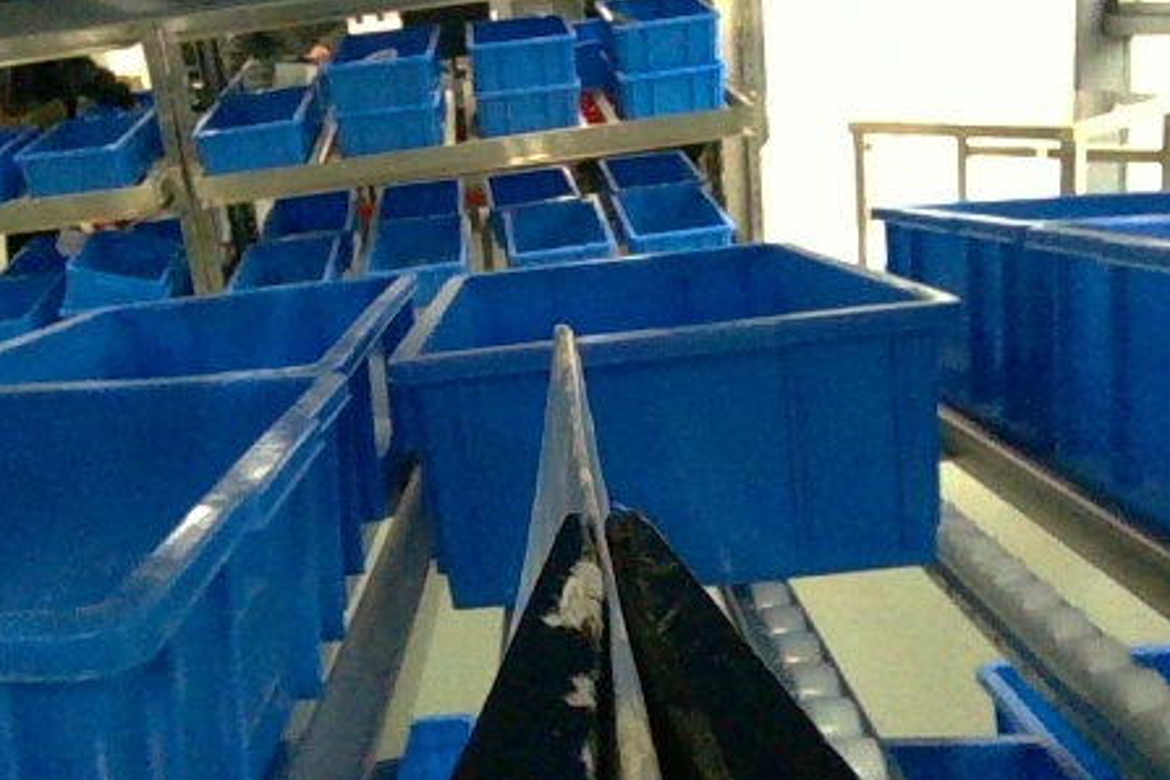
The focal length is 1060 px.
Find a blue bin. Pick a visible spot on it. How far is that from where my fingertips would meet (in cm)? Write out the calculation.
Where the fingertips would meet: at (600, 556), depth ≈ 10.0 cm
Blue bin: at (804, 482), depth ≈ 66.5 cm
Forward = object depth − fingertip depth = 66.5 − 10.0 = 56.5 cm
Right of the fingertips ≈ 17.7 cm
Down from the fingertips ≈ 8.1 cm
Distance = √(forward² + right² + down²) = √(56.5² + 17.7² + 8.1²) = 59.8 cm
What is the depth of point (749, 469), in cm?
66.0
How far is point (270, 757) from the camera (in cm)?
46.6
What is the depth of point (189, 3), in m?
0.954
